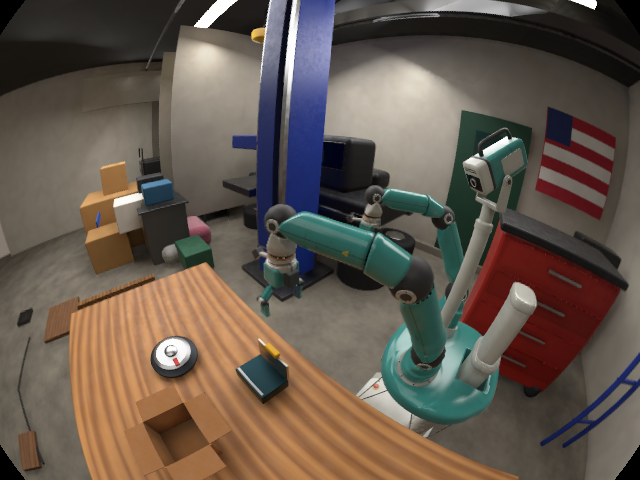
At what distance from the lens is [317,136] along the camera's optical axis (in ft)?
6.453

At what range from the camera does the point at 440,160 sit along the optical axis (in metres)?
2.914

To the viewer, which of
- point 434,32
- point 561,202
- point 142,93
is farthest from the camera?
point 142,93

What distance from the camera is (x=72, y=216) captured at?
2.887m

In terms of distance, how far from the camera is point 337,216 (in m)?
2.436

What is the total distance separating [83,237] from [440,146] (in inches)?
259.03

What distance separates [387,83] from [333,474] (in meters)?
4.244

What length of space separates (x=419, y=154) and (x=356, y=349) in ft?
9.448

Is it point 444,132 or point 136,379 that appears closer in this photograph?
point 136,379

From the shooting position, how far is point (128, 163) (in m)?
3.657

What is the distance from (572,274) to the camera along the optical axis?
783 mm

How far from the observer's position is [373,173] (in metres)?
2.774

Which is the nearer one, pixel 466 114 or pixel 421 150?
pixel 466 114

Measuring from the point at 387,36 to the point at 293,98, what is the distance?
2.791m

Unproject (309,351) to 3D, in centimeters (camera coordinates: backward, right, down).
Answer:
(-166.7, -8.3, 88.3)

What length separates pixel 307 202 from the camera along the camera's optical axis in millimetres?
2193

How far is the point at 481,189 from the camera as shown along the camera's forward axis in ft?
1.572

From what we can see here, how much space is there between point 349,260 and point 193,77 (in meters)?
3.537

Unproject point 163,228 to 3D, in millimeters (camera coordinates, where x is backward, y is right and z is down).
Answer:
(-2387, -1945, -143)

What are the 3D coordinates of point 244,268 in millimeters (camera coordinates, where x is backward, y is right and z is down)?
(-2549, -877, 331)

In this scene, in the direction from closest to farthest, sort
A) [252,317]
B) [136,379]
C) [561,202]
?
[136,379] → [252,317] → [561,202]

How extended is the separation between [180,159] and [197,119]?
2.081 ft

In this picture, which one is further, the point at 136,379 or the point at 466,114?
the point at 466,114
